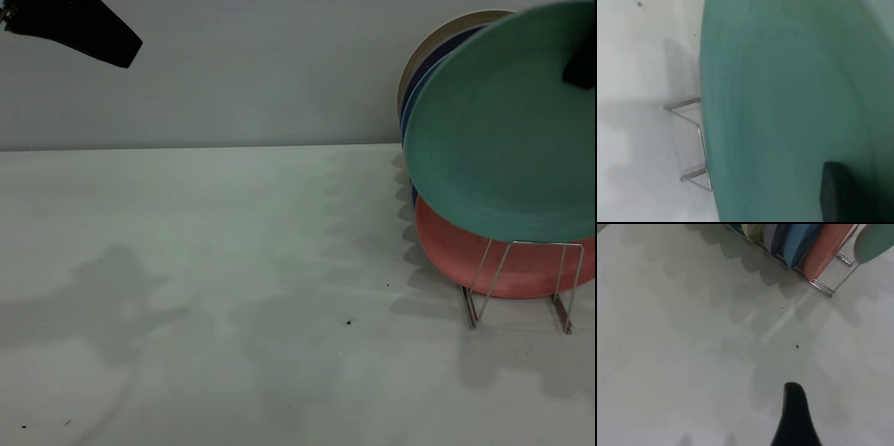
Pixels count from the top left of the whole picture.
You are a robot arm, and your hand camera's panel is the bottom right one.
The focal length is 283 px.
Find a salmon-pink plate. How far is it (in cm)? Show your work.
Position in the image: (827, 249)
Opposite edges: (814, 242), (834, 255)
Size in the image = sqrt((834 - 814)^2 + (255 - 242)^2) = 24 px
Actual size ≈ 3.1 cm
Depth = focal length * actual size / size in the image = 283 * 3.1 / 24 = 36.6 cm
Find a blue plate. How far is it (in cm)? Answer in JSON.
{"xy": [798, 245], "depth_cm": 33.4}
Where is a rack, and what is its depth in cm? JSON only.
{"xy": [831, 281], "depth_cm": 49.8}
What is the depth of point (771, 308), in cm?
44.6
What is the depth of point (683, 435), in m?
0.345
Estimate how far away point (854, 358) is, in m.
0.449
